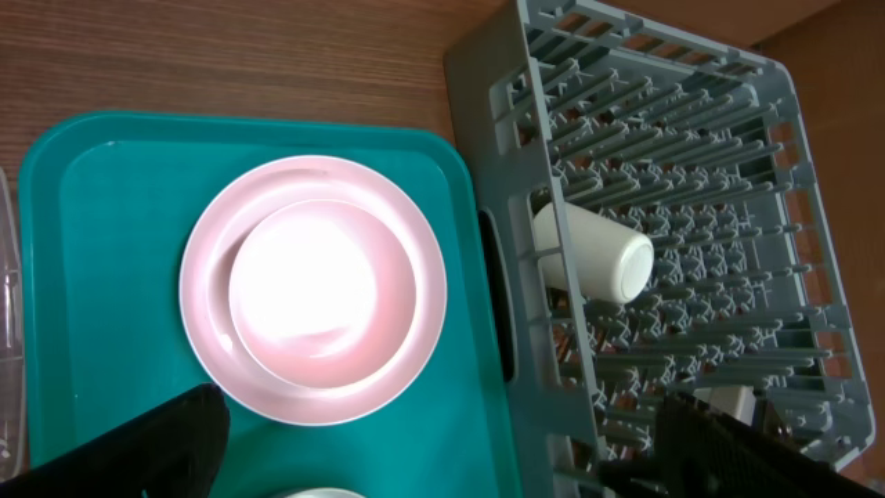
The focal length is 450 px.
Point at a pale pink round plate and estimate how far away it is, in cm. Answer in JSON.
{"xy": [201, 325], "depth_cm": 26.8}
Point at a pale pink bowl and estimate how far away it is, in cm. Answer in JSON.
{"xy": [306, 282], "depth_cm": 31.6}
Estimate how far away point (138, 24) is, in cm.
29.8
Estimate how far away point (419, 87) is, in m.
0.406
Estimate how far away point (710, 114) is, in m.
0.560
